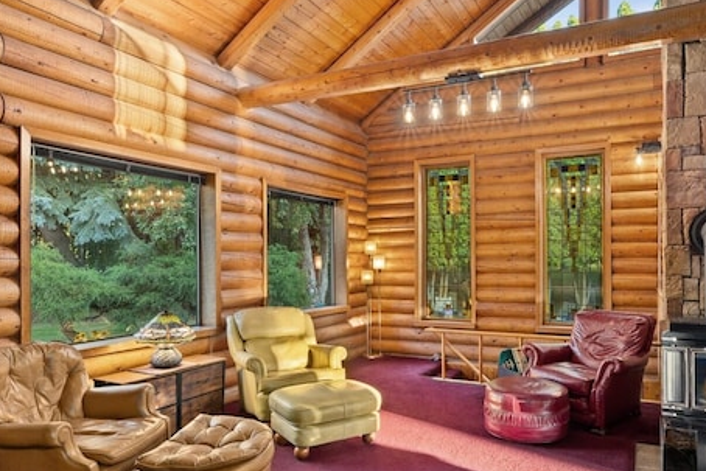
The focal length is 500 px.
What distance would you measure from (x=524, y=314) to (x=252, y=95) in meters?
4.52

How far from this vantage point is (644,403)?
5.39 metres

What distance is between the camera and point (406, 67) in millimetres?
4799

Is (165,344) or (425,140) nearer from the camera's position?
(165,344)

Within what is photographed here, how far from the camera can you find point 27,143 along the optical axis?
3.99m

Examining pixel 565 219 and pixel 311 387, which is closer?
pixel 311 387

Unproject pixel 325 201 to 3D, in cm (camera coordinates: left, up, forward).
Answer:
(39, 51, 769)

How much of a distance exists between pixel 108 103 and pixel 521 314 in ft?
18.0

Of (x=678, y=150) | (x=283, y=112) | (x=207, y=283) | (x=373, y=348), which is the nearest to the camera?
(x=678, y=150)

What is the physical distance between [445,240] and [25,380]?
5.56m

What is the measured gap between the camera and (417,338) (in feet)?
25.2

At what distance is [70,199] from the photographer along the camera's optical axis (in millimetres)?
4537

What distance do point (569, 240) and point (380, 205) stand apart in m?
2.99

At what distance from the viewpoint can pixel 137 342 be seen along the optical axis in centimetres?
467

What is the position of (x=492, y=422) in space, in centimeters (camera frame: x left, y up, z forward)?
(-125, -167, 432)

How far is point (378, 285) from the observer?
8.07m

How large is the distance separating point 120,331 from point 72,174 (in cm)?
146

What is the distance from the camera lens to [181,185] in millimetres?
5499

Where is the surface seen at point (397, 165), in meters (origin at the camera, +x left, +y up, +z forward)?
(-0.73, 1.11, 8.03)

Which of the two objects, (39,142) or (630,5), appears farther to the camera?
(630,5)

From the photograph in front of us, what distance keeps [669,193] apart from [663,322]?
3.77ft

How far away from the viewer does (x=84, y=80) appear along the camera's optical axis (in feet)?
14.6

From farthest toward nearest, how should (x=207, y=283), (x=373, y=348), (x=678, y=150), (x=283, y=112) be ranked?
(x=373, y=348)
(x=283, y=112)
(x=207, y=283)
(x=678, y=150)
